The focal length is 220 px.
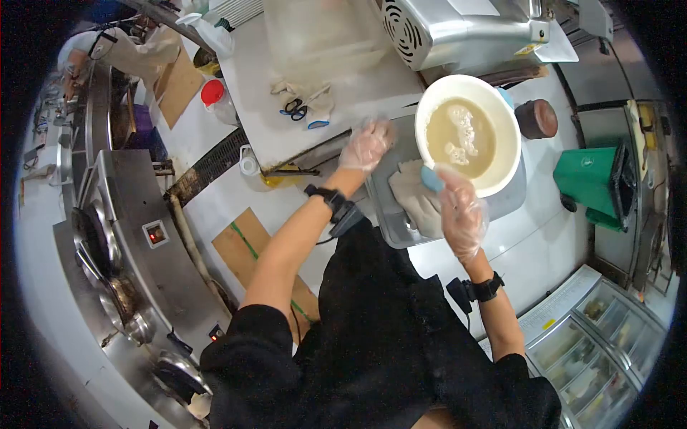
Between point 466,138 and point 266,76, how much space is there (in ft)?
1.875

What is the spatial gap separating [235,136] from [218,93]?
1.918 feet

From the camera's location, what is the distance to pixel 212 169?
126.9 cm

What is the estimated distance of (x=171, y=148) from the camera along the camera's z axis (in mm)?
1258

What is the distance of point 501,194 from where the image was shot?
46.2 centimetres

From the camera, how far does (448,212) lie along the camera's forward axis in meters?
0.306

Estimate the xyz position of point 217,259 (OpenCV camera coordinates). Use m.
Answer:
(-0.950, 0.276, 1.369)

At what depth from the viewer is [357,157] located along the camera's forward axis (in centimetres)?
39.0

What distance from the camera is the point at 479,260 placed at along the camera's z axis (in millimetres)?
313

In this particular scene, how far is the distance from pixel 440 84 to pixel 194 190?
5.222 ft

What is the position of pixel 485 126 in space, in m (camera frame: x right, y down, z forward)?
(0.314, -0.219, 0.400)

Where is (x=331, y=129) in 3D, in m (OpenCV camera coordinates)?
(-0.050, -0.264, 0.589)

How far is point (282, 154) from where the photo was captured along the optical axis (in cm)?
60.2

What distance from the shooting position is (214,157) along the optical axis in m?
1.262

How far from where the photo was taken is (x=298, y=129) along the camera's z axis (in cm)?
57.3
